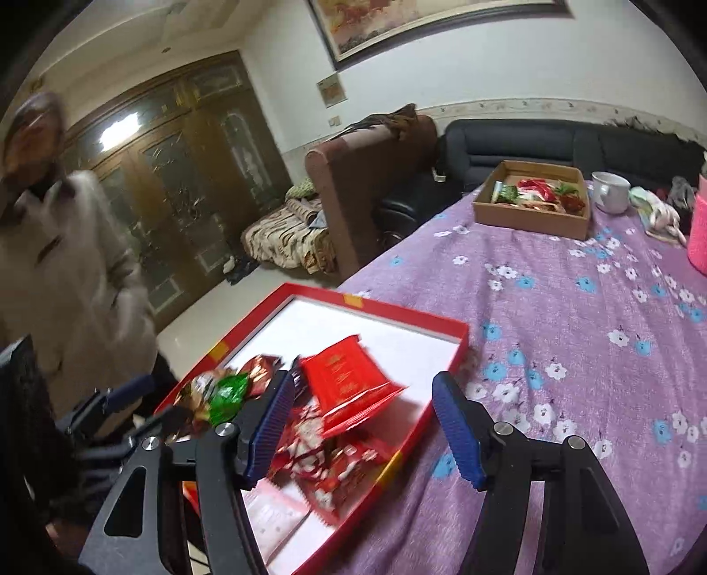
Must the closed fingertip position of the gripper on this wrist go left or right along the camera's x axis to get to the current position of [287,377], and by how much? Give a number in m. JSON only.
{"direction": "left", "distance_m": 0.032}

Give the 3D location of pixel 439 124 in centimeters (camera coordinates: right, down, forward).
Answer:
(55.3, -125.7, 154.4)

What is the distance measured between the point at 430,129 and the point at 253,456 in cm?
192.8

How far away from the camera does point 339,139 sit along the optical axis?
45.99 inches

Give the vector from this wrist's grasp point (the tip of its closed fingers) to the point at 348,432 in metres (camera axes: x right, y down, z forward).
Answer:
(-0.009, 0.050, 0.041)

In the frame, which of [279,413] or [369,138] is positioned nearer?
[279,413]

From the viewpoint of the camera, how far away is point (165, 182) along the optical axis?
2052 millimetres

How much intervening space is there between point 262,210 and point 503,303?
3181 millimetres

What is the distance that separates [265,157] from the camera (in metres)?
2.754

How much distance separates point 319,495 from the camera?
14.6 cm

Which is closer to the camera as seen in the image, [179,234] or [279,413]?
[279,413]

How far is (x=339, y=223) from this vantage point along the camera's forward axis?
1376mm

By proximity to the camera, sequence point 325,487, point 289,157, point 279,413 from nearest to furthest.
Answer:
point 279,413 → point 325,487 → point 289,157

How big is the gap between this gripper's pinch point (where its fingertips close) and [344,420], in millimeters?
56

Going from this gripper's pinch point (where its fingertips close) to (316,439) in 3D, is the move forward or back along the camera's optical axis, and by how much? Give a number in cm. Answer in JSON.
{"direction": "forward", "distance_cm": 3.5}

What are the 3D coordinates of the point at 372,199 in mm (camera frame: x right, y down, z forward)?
(64, -560, 1378)

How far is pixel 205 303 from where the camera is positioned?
2.469 m

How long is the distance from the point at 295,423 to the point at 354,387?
5.2cm

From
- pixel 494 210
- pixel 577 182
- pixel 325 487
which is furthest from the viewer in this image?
pixel 577 182

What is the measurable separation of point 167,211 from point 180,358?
5.050 feet

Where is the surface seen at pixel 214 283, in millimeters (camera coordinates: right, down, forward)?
(-1649, -237, 2751)

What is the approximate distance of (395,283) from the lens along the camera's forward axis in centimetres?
34.9

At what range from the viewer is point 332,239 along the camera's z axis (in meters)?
1.527

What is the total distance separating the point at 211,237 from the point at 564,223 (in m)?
3.070

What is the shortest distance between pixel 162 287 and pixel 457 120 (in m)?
3.040

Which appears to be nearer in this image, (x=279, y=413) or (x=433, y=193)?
(x=279, y=413)

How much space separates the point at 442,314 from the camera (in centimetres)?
28.6
